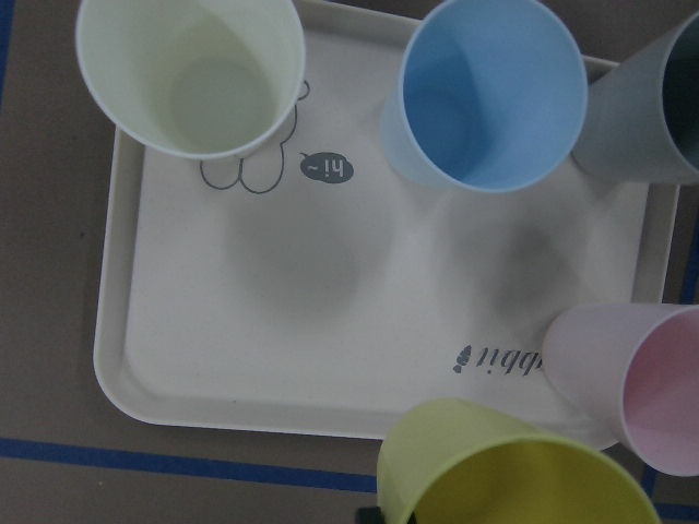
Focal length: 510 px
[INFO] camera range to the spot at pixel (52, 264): 25 cm
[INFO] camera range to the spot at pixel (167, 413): 26 cm
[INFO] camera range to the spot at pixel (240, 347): 27 cm
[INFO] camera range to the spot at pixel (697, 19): 22 cm
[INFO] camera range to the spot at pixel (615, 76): 25 cm
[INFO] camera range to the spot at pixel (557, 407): 30 cm
